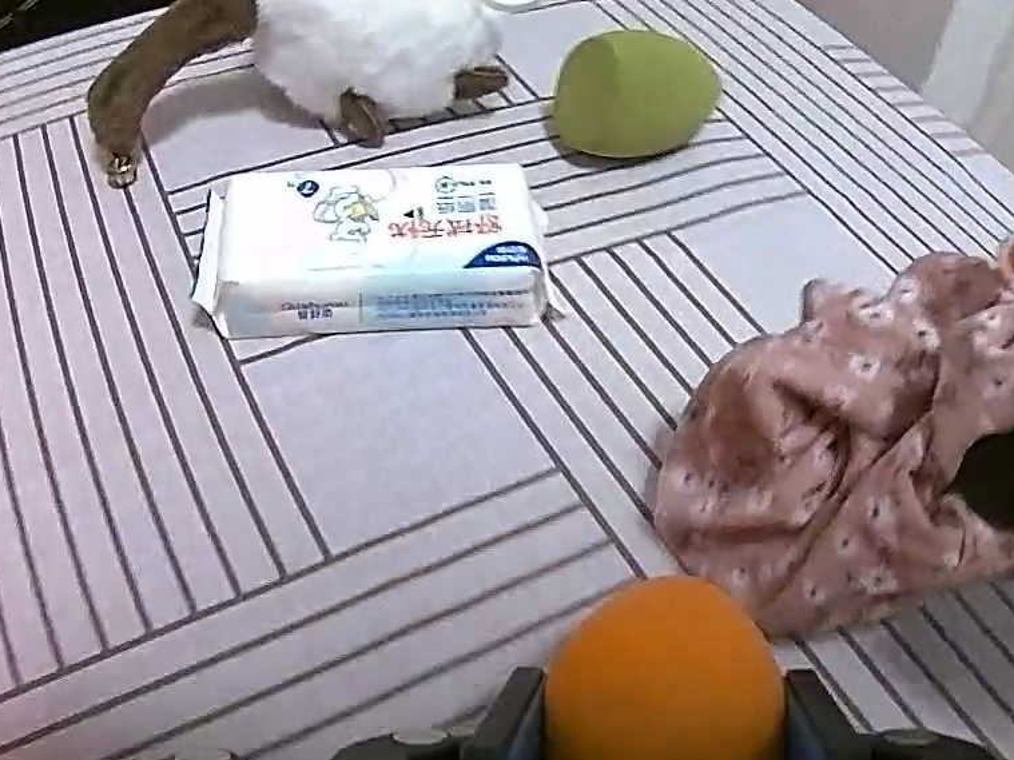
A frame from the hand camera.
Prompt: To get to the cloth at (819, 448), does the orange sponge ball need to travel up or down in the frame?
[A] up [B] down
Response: [A] up

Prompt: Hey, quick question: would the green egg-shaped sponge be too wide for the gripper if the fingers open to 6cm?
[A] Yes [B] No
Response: [B] No

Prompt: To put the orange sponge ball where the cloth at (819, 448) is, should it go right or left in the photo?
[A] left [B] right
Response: [B] right

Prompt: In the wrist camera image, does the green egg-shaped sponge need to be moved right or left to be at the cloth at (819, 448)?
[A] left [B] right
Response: [B] right

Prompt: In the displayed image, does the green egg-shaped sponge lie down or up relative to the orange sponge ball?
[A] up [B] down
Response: [A] up

